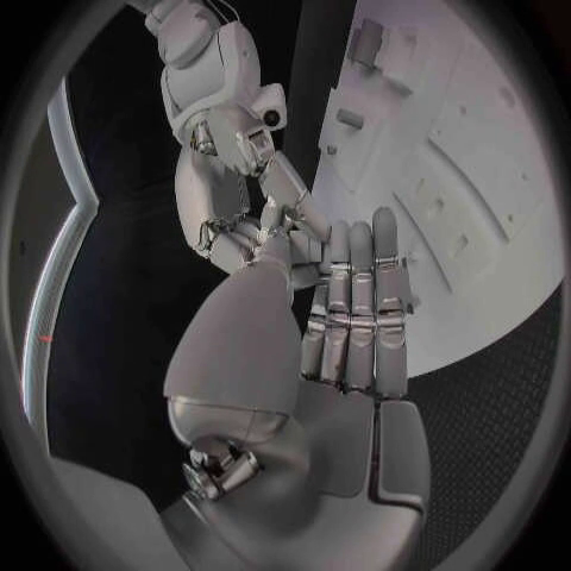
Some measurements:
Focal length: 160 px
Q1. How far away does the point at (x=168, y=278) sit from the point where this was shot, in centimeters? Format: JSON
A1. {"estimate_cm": 74.2}

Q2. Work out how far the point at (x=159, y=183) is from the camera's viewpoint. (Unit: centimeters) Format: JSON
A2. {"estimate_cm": 103.6}

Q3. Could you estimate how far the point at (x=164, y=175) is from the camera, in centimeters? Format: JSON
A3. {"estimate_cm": 104.5}

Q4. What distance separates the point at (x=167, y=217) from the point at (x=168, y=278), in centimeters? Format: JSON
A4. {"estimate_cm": 44.1}

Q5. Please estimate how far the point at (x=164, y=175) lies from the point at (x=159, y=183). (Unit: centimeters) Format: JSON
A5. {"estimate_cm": 7.3}

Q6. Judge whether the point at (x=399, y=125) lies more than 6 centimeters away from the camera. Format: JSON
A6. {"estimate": true}

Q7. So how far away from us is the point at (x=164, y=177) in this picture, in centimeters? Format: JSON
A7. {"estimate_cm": 106.2}

